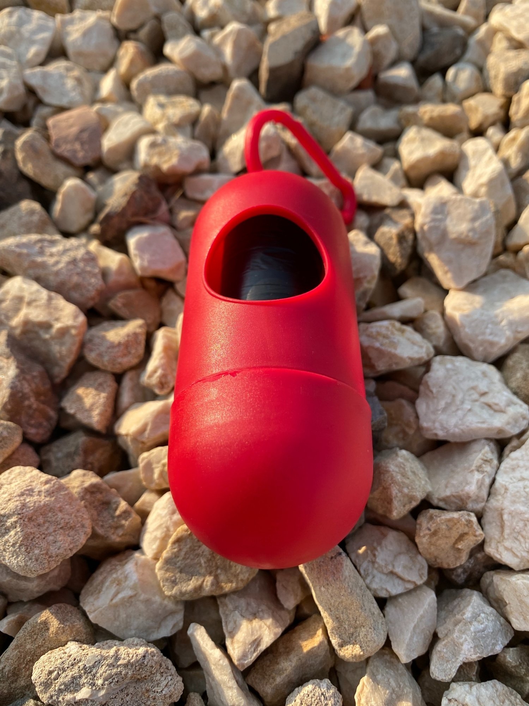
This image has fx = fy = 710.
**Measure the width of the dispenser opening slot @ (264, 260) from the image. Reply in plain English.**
Around 27 mm, I'd say.

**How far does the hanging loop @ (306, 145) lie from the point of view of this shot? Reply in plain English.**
It's roughly 189 mm from the lens.

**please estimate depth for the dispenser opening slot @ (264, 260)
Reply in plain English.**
170 mm.

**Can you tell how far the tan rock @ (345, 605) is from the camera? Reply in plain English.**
I'd say 144 mm.

